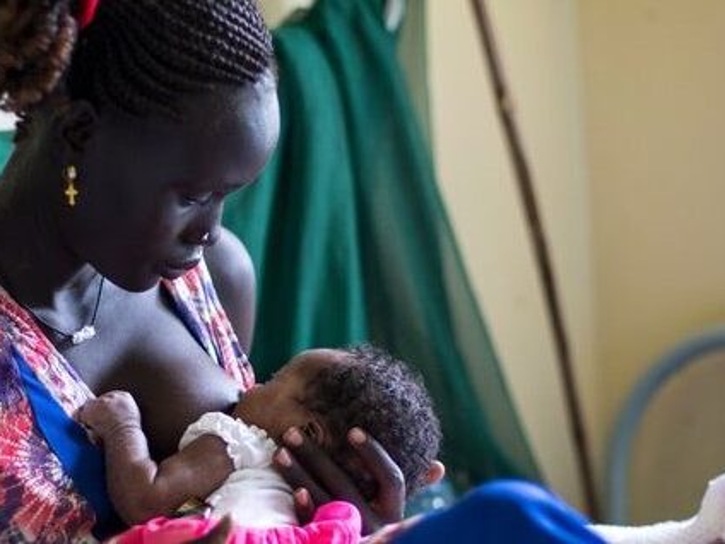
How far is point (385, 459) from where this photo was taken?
132 centimetres

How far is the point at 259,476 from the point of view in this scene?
51.2 inches

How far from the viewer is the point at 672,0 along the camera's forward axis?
95.4 inches

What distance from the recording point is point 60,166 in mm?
1299

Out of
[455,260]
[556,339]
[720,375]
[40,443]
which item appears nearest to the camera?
[556,339]

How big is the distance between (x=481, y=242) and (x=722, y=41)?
46cm

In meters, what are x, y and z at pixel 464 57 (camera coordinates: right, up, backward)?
(0.15, 0.32, -2.39)

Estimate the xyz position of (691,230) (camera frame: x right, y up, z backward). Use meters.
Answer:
(0.49, 0.06, -2.43)

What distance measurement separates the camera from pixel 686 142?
243 centimetres

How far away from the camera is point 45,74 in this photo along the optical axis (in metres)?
1.21

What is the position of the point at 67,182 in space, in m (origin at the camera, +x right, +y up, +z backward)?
(-0.24, 0.07, -1.29)

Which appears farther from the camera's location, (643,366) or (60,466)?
(643,366)

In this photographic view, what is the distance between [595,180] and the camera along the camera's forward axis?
2.54 m

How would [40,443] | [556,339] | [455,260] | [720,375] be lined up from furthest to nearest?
[720,375] → [455,260] → [40,443] → [556,339]

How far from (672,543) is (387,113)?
0.87m

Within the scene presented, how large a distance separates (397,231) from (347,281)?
11 centimetres

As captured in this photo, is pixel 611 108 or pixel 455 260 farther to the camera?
pixel 611 108

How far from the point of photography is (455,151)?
7.81ft

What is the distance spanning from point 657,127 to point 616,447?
48cm

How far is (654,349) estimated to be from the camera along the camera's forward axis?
250 centimetres

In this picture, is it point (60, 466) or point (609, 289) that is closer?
point (60, 466)

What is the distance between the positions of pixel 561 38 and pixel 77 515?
57.3 inches

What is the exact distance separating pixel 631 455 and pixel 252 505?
1335mm
